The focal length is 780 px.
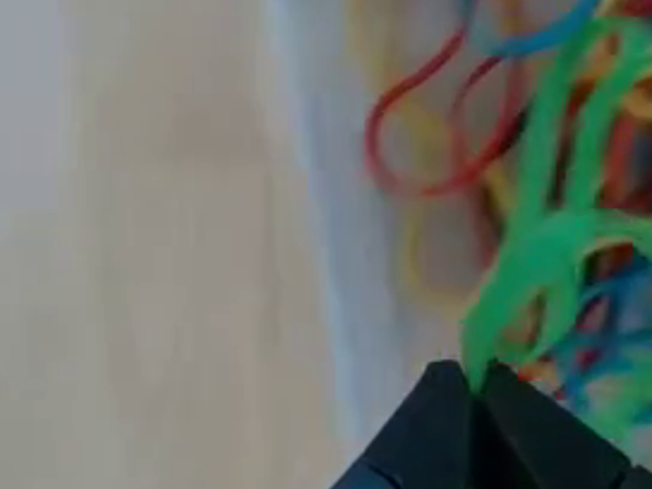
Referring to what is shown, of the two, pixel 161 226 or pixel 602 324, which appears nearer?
pixel 602 324

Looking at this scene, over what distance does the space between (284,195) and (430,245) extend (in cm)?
3.9

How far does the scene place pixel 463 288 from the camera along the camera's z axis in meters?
0.197

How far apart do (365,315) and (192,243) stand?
4.8 centimetres

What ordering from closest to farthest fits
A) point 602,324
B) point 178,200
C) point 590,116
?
point 590,116 → point 602,324 → point 178,200

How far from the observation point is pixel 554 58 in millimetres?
156

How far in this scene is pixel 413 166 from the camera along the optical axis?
0.193 m

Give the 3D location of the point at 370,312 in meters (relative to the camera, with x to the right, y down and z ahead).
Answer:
(0.012, 0.018, 0.200)

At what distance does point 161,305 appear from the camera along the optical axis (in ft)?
0.673

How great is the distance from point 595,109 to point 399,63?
2.08 inches

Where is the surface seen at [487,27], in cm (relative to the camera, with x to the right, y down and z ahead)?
(3.9, -5.2, 18.6)

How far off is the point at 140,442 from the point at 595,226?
0.432ft

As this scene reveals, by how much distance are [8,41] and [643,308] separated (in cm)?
16.7

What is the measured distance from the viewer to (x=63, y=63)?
0.646 ft

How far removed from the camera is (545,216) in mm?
160

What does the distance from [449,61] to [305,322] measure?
7.5 cm

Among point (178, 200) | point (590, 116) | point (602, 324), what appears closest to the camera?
point (590, 116)

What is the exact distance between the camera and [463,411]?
87 millimetres

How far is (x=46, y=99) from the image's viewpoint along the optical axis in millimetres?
199

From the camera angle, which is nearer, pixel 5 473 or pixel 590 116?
pixel 590 116

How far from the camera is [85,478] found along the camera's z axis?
215mm

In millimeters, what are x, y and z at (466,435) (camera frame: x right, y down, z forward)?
(15, 20, 81)

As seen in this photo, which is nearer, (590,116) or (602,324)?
(590,116)
